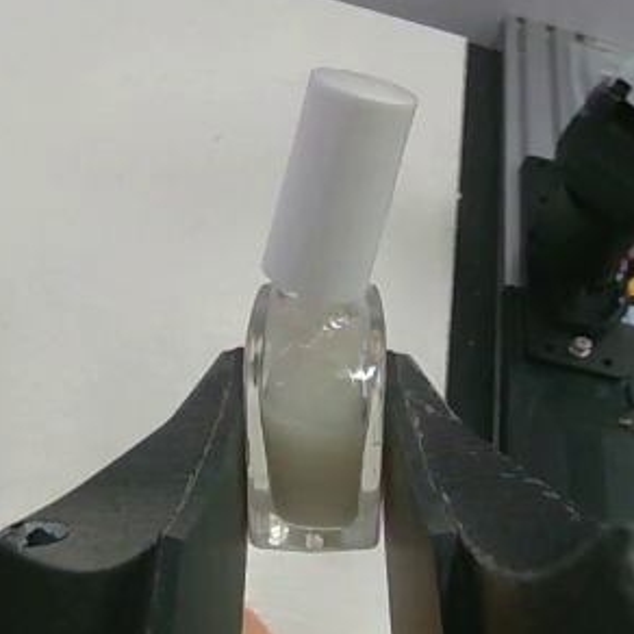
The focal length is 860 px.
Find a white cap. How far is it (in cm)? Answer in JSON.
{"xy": [339, 174], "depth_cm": 11.6}
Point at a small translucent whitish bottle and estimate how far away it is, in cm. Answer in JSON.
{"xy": [320, 424], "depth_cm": 12.3}
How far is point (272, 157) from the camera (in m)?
0.617
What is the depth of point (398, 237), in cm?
59.6
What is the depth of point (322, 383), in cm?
12.1
